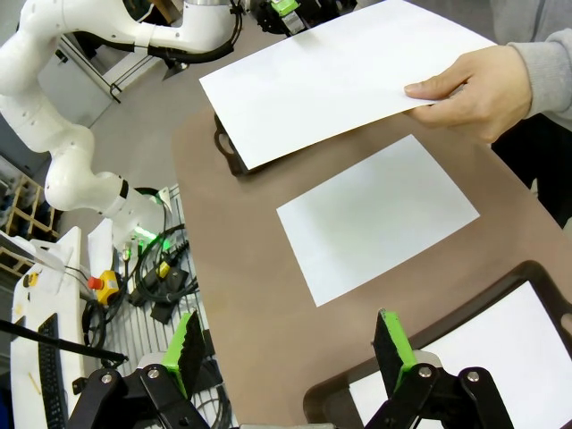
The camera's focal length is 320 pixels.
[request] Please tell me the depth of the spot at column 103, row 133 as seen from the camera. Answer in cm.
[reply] 334.5
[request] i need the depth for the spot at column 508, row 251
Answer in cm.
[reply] 40.2
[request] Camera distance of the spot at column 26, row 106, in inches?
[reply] 19.8
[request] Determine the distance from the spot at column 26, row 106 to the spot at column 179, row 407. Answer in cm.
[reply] 75.7
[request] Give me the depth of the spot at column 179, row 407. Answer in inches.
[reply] 3.1
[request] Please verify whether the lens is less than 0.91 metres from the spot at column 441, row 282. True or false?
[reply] true
